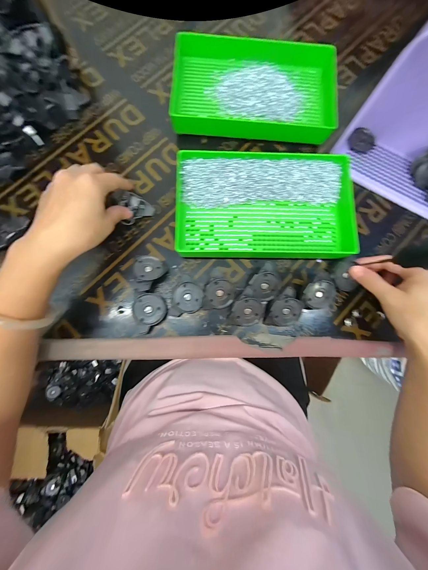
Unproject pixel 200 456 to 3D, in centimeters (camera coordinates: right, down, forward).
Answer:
(-1.4, 18.1, 22.0)

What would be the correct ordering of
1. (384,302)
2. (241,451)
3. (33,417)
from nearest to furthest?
(241,451) < (384,302) < (33,417)

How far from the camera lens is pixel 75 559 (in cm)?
14.2

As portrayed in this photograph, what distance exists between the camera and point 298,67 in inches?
13.17

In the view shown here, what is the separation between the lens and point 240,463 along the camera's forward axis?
0.220 m

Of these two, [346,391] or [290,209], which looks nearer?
[290,209]

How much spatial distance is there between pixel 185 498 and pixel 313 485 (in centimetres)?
13.0

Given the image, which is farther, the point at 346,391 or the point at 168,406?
the point at 346,391

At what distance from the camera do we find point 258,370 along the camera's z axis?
14.41 inches

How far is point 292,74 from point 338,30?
0.501 feet

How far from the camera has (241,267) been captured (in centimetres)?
31.1

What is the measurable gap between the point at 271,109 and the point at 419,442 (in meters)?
0.497

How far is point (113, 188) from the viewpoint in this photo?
255 millimetres

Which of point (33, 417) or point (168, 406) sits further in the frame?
point (33, 417)

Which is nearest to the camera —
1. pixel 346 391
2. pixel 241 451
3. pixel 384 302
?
pixel 241 451

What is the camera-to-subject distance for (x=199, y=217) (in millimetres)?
309

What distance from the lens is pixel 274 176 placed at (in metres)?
0.304

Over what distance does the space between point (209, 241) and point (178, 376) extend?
226 mm

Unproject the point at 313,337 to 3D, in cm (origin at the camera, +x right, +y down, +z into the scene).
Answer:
(14.1, 7.5, 29.4)

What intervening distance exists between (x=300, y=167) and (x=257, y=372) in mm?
332

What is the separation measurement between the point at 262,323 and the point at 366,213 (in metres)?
0.242

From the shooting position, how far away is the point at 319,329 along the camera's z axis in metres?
0.301

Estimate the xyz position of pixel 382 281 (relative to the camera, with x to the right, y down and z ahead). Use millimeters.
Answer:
(214, -5, 264)
